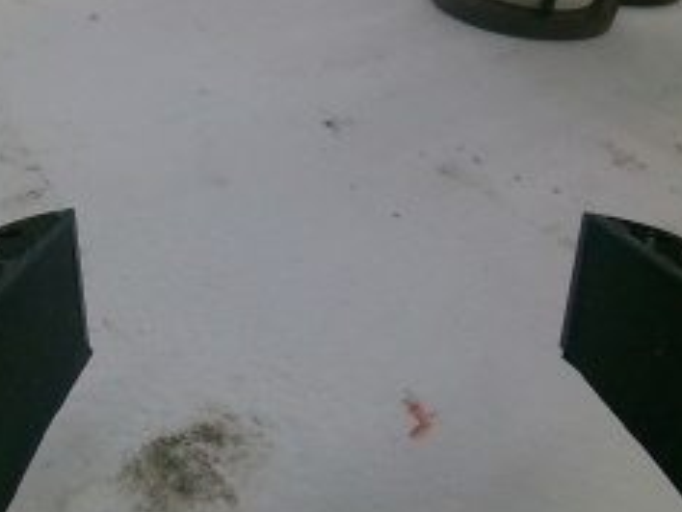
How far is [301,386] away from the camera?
0.511ft

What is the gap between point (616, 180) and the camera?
25.2cm

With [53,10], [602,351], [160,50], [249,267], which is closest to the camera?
[602,351]

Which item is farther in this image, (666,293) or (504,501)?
(504,501)

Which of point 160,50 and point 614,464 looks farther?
point 160,50

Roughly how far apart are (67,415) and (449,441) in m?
0.089

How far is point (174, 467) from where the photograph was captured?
0.134m

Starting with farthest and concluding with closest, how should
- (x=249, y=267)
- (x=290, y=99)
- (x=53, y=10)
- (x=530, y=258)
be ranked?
(x=53, y=10)
(x=290, y=99)
(x=530, y=258)
(x=249, y=267)

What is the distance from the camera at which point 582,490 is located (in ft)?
0.480

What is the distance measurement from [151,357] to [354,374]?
0.051 meters

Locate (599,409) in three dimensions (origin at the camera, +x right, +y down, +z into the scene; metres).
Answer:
(0.063, 0.038, 0.164)

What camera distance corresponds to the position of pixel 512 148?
10.28 inches

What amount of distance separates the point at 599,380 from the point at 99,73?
0.805 feet

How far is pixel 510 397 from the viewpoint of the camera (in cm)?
16.3

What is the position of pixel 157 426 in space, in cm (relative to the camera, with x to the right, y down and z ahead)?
(-4.2, 3.9, 14.1)

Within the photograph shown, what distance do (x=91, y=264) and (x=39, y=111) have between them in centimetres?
10.0

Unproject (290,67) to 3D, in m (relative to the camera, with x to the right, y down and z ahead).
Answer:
(-0.025, -0.090, 0.297)

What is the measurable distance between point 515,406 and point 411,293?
43mm

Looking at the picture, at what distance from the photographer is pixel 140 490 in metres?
0.129

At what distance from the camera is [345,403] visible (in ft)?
0.505

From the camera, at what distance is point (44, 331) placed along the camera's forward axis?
0.081 metres

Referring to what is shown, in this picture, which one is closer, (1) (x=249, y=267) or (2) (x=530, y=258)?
(1) (x=249, y=267)

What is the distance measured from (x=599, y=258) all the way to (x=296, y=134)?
166 mm
